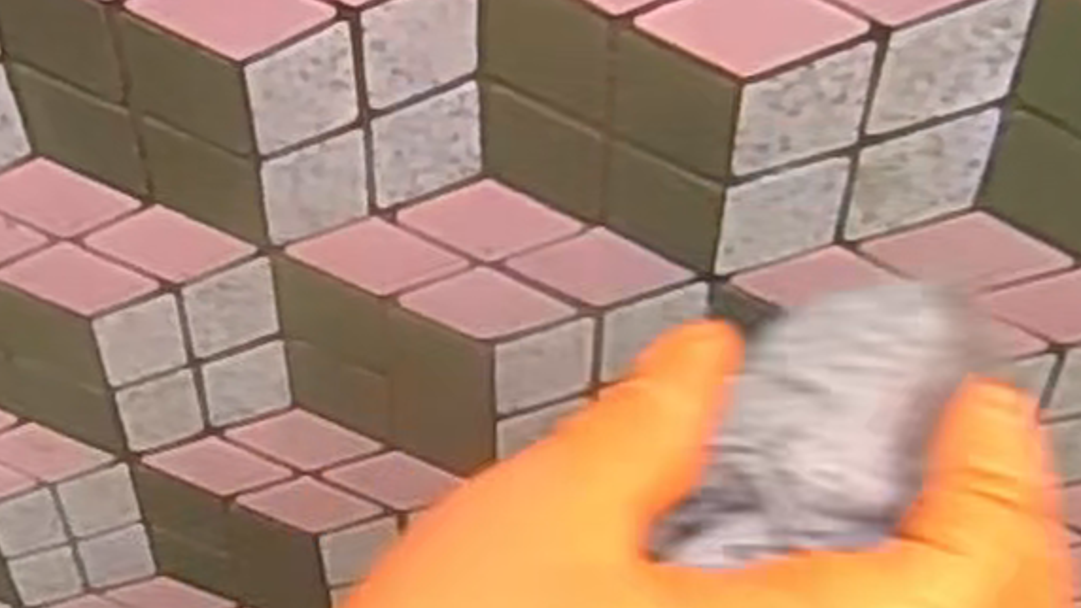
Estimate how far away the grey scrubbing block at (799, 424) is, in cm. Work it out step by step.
Edge pixels: (651, 552), (973, 311)
Real size ≈ 7.4 cm
Apparent size = sqrt((973 - 651)^2 + (552 - 311)^2) = 402 px
Focal length ≈ 1510 px
Distance = focal length * real size / apparent size = 1510 * 7.4 / 402 = 27.8 cm
